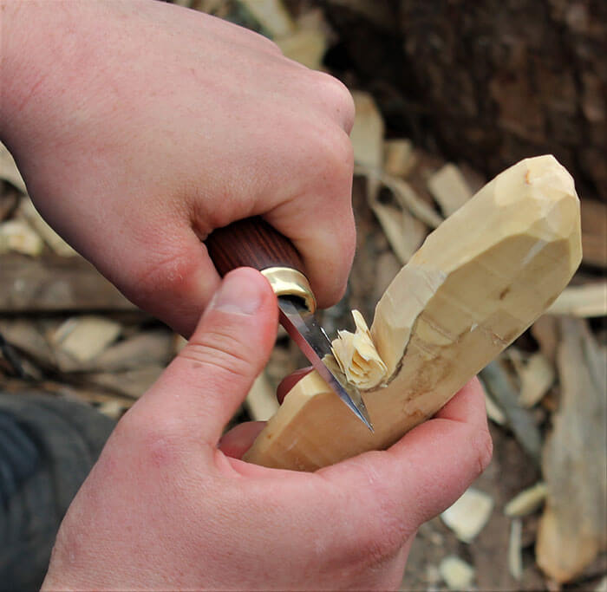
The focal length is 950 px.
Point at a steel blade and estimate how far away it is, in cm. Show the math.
Pixel: (318, 350)
Opposite edges: (280, 296), (372, 430)
Apparent size = sqrt((372 - 280)^2 + (430 - 296)^2) = 163 px
True size: about 6.2 cm
Distance from the camera = focal length * true size / apparent size = 950 * 6.2 / 163 = 36.1 cm
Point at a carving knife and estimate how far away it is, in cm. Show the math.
Pixel: (288, 293)
Opposite edges: (234, 222), (371, 430)
Apparent size = sqrt((371 - 234)^2 + (430 - 222)^2) = 249 px
True size: about 9.8 cm
Distance from the camera = focal length * true size / apparent size = 950 * 9.8 / 249 = 37.4 cm
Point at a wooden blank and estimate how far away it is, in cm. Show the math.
Pixel: (442, 316)
Opposite edges: (291, 467), (572, 181)
Apparent size = sqrt((572 - 291)^2 + (467 - 181)^2) = 401 px
True size: about 14.6 cm
Distance from the camera = focal length * true size / apparent size = 950 * 14.6 / 401 = 34.6 cm
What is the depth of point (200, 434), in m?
0.332
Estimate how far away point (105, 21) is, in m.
0.368
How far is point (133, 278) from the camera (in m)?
0.378
